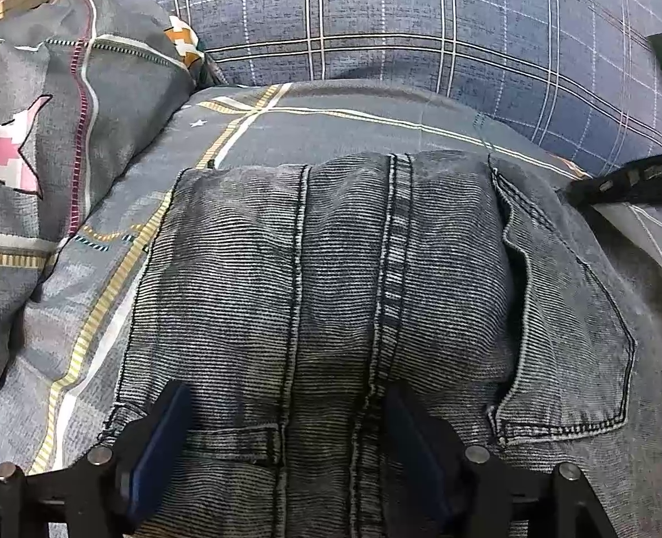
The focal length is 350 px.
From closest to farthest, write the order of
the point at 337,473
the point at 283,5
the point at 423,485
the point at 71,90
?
the point at 423,485, the point at 337,473, the point at 71,90, the point at 283,5

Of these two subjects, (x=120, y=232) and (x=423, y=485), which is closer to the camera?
(x=423, y=485)

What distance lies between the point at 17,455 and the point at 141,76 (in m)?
0.30

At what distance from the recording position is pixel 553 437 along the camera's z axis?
0.11 meters

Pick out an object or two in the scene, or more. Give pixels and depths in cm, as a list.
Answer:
- grey star-patterned cover (286, 117): 29.5 cm

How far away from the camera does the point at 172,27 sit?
30.5 cm

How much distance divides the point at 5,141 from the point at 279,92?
266 millimetres

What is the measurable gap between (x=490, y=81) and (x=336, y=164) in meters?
0.37

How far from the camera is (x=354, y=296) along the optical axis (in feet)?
0.40

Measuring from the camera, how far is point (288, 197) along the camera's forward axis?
0.451 ft

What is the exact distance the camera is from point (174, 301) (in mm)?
117

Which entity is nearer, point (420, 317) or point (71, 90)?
point (420, 317)

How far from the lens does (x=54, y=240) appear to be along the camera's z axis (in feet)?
0.52

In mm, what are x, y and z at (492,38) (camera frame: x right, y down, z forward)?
(216, -294, 336)

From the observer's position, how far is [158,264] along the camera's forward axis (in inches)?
4.99

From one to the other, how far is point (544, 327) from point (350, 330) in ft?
0.29

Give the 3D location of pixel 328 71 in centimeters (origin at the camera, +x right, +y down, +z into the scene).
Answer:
(0.5, -24.1, 37.7)

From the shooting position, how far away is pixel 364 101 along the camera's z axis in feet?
1.12
